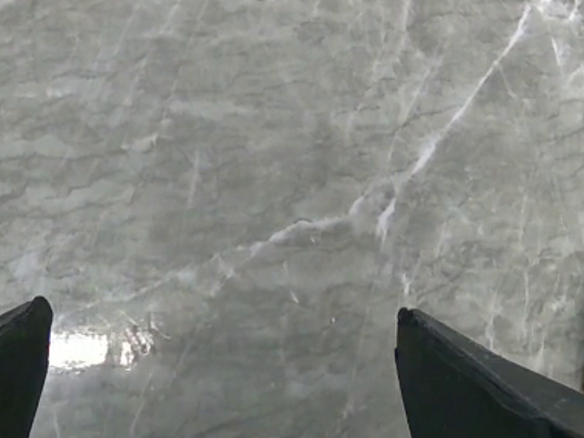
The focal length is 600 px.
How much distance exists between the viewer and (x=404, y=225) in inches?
11.92

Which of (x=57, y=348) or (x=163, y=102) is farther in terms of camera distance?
(x=163, y=102)

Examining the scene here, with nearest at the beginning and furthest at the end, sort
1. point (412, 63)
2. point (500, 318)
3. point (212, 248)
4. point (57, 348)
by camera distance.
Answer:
point (57, 348) → point (212, 248) → point (500, 318) → point (412, 63)

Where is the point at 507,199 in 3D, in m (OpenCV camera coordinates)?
(0.110, -0.010, 0.318)

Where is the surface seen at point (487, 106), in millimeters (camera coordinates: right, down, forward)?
(103, -59, 328)

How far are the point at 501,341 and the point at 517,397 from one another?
223 millimetres

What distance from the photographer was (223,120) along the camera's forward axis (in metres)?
0.296

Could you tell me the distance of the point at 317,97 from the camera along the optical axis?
0.309 meters

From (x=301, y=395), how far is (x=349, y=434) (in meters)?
0.028

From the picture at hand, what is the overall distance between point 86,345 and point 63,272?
0.112 feet

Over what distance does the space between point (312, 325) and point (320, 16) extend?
16.0 centimetres

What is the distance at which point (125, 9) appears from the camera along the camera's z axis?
0.979ft

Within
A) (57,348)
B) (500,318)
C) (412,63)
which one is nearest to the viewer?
(57,348)

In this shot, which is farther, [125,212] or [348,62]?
[348,62]

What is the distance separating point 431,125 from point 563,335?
0.125 meters

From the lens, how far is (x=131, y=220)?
0.902ft

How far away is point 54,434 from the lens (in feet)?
0.810

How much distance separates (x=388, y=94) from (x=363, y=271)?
94 mm

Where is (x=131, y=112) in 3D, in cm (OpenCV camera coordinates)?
(-7.7, -5.1, 28.7)

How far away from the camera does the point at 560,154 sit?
33.1 cm

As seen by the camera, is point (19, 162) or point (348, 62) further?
point (348, 62)

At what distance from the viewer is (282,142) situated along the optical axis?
299 mm

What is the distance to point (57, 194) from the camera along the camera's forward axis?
0.888 ft
